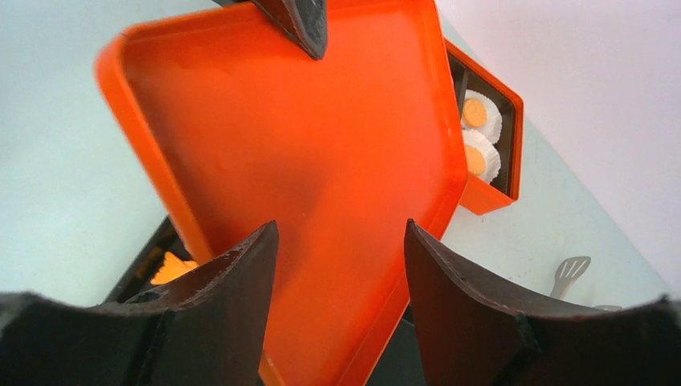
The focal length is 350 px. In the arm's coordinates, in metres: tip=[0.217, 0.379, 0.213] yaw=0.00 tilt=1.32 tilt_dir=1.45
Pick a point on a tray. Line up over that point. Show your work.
Tray: at (294, 140)
Where the gripper would land: (305, 254)
Error right in the image: about -0.015 m
Error up in the image: about 0.055 m
Image right, in the arm's axes = (cos(yaw), sin(yaw)) = (cos(0.00), sin(0.00)) = (1.000, 0.000)
Image up, in the arm's axes = (-sin(yaw), cos(yaw)) = (0.000, 1.000)
Move = error right * image right + error up * image up = -0.015 * (1.000, 0.000) + 0.055 * (0.000, 1.000) = (-0.015, 0.055) m
Target = tip + move = (0.217, 0.379) + (-0.015, 0.055) = (0.202, 0.434) m
Distance to move = sqrt((-0.015)^2 + 0.055^2) = 0.057 m
Lined up to begin with (within 0.02 m)? 0.057 >= 0.02, so no
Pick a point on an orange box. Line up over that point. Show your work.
Orange box: at (486, 197)
Where the gripper would land: (305, 254)
Error right in the image: about 0.284 m
Error up in the image: about 0.126 m
Image right, in the arm's axes = (cos(yaw), sin(yaw)) = (cos(0.00), sin(0.00)) = (1.000, 0.000)
Image up, in the arm's axes = (-sin(yaw), cos(yaw)) = (0.000, 1.000)
Move = error right * image right + error up * image up = 0.284 * (1.000, 0.000) + 0.126 * (0.000, 1.000) = (0.284, 0.126) m
Target = tip + move = (0.217, 0.379) + (0.284, 0.126) = (0.501, 0.505) m
Distance to move = sqrt(0.284^2 + 0.126^2) = 0.311 m
Lined up to begin with (within 0.02 m)? 0.311 >= 0.02, so no
